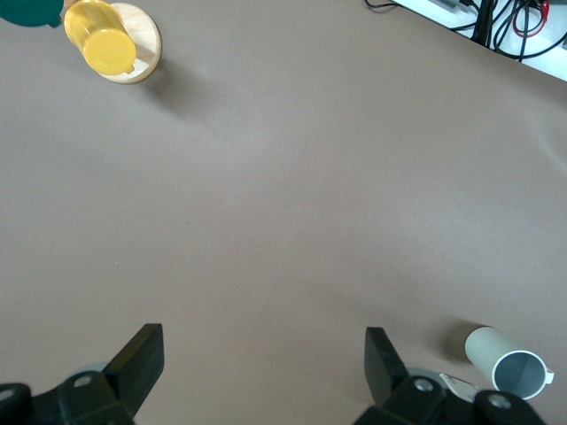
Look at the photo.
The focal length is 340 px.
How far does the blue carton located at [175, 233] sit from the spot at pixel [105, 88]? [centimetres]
Can't see any blue carton.
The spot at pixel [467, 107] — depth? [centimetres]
59.1 centimetres.
